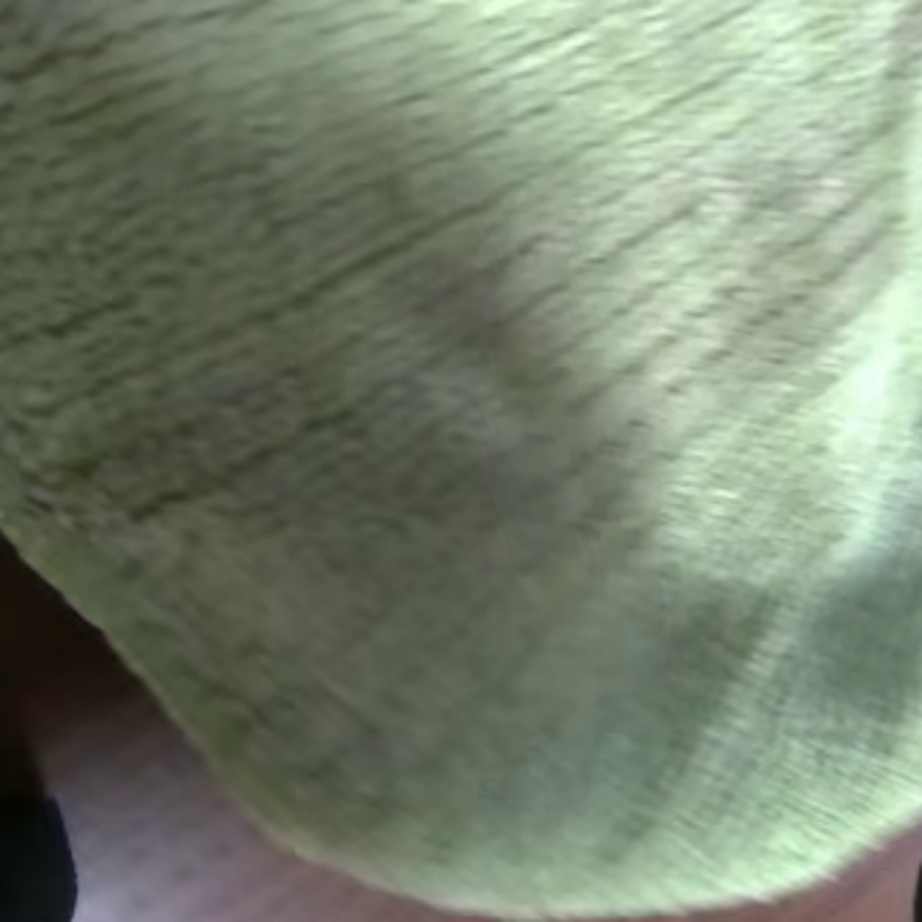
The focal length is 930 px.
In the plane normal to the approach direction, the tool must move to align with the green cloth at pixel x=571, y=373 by 1.3cm to the right and 3.2cm up.
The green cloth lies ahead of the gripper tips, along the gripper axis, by 5.8cm.
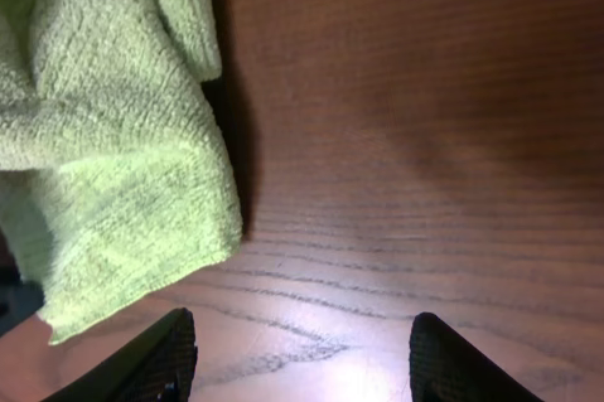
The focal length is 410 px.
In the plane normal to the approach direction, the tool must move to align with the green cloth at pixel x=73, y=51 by 10.2cm to the left and 5.4cm up.
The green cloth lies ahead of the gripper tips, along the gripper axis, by 11.7cm.
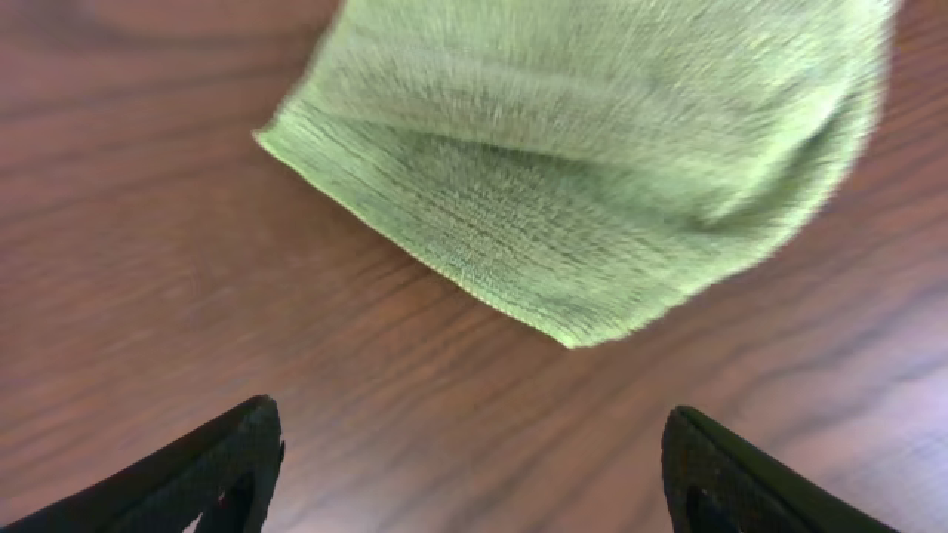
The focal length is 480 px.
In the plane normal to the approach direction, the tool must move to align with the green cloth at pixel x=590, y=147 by 4.1cm to the right and 3.9cm up.
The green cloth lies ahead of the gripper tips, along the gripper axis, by 9.7cm.
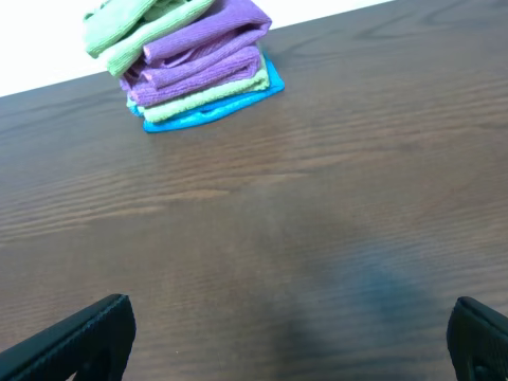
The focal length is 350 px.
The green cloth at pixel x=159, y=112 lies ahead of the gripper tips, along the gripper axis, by 30.8cm.
